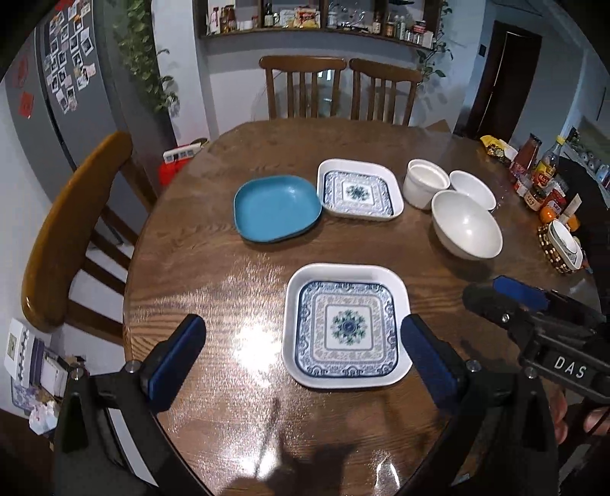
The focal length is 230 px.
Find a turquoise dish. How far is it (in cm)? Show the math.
Position in the image: (276, 207)
Edges: (234, 216), (319, 200)
Size in the image = sqrt((319 - 234)^2 + (216 - 200)^2) = 86 px
Actual size ≈ 13.3 cm
Distance from the camera = focal length * actual size / size in the image = 230 * 13.3 / 86 = 35.6 cm
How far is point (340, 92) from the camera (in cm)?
119.6
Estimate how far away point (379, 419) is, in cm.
19.5
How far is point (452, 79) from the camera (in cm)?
104.7
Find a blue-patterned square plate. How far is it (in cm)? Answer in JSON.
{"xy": [342, 322], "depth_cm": 26.2}
